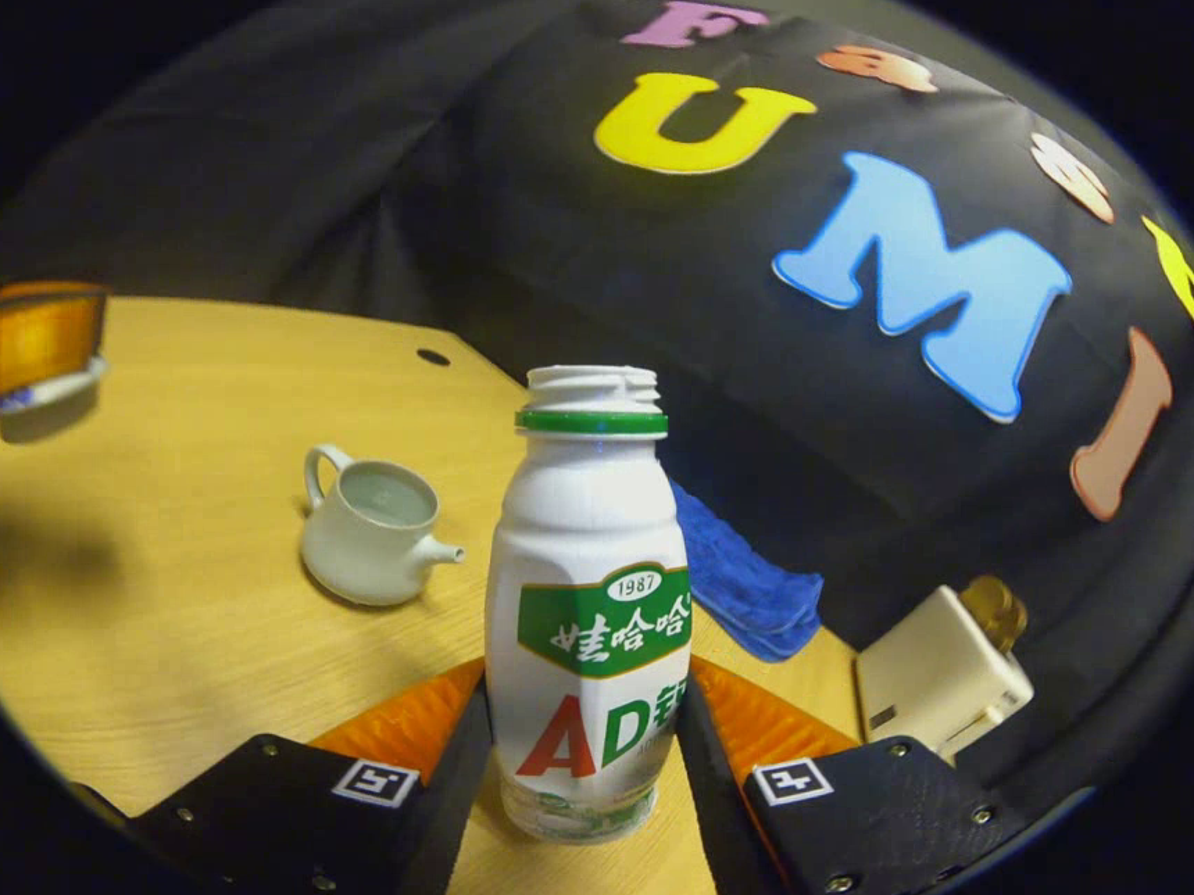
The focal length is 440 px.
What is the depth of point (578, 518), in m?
0.095
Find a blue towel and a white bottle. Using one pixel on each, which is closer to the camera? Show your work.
Blue towel: pixel (755, 597), depth ≈ 42.2 cm
White bottle: pixel (589, 579), depth ≈ 9.2 cm
Comparison: 9.2 < 42.2
Closer to the camera: white bottle
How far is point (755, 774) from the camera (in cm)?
6.6
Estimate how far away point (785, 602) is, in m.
0.409
